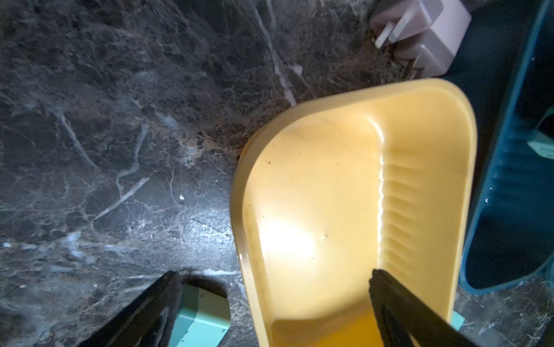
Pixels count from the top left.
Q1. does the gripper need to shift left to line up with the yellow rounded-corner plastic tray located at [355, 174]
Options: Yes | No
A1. No

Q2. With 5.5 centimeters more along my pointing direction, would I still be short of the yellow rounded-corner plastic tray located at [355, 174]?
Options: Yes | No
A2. Yes

